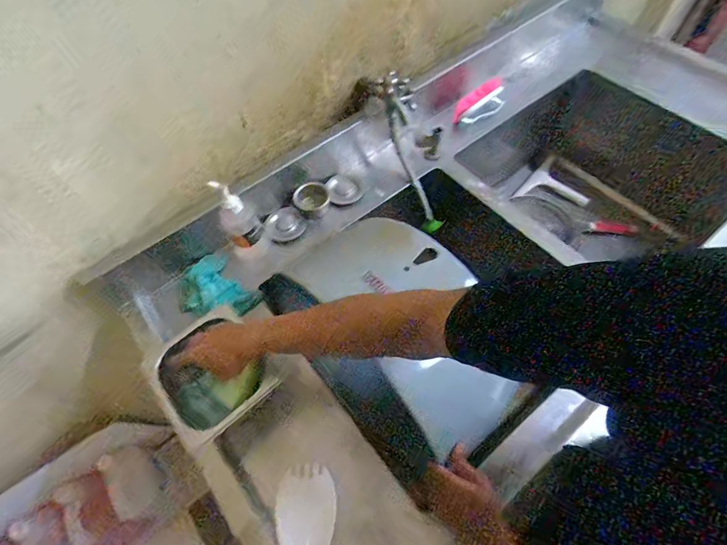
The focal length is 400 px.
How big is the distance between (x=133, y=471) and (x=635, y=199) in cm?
168.4

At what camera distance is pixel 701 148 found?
85.3cm

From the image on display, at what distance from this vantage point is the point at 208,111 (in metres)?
0.715

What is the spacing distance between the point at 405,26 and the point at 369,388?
75.0cm

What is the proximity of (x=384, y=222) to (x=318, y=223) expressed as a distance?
21.7cm

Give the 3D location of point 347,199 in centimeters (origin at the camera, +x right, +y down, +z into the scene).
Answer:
(-3.5, -16.4, 88.5)

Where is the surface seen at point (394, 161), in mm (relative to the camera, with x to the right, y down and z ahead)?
(72, -256, 910)

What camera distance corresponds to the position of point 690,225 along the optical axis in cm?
107.3

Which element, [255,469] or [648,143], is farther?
[648,143]

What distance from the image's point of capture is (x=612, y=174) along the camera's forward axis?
1.117 m

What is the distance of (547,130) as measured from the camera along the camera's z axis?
3.497 feet

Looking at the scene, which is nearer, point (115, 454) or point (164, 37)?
point (164, 37)

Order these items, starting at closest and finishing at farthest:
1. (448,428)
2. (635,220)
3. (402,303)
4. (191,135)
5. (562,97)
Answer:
(402,303) < (448,428) < (191,135) < (562,97) < (635,220)

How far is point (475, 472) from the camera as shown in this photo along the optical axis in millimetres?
550

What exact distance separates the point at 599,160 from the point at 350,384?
0.973 metres

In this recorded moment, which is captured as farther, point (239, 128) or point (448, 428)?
point (239, 128)

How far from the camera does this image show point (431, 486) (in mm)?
560

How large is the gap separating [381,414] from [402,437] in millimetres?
44

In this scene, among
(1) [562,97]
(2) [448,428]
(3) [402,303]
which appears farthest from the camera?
(1) [562,97]

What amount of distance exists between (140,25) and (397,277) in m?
0.563

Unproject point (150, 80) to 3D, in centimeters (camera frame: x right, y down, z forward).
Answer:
(-35.7, -32.2, 66.3)

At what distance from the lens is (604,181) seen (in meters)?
1.146

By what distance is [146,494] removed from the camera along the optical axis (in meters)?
1.240
